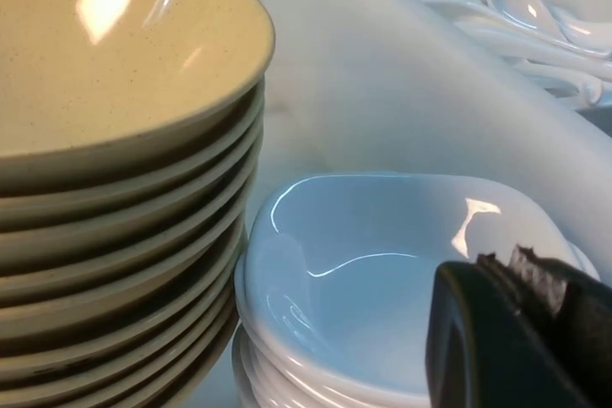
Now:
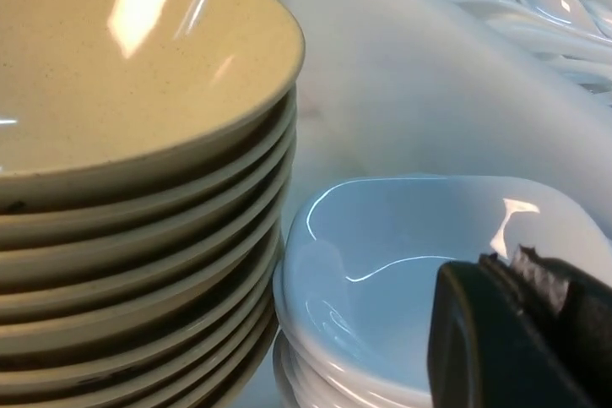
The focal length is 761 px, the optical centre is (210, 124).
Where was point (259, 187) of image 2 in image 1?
[225, 178]
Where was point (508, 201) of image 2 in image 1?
[471, 201]
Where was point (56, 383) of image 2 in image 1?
[10, 373]
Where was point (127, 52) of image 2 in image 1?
[94, 39]
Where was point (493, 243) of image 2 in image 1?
[454, 242]
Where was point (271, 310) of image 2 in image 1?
[232, 303]
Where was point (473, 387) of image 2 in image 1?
on the gripper
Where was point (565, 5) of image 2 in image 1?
[532, 10]
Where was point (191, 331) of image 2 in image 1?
[150, 323]
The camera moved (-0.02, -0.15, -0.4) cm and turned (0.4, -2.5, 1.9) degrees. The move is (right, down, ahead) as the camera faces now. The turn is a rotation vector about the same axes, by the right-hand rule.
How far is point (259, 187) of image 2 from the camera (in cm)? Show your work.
Same point in image 1: (225, 178)
Lens distortion: small
Corrected for the turn = (225, 178) rotated by (-0.4, 2.5, -1.9) degrees = (260, 182)
Shift in y = 182 - 187 = -5 px, too small to triangulate
Depth by eye ~ 27.7 cm
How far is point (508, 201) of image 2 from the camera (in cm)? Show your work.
Same point in image 1: (471, 201)
Lens distortion: small
Corrected for the turn = (471, 201) rotated by (-0.4, 2.5, -1.9) degrees = (511, 198)
Shift in x = 511 - 508 = 3 px, too small to triangulate
Depth by eye ~ 33.0 cm
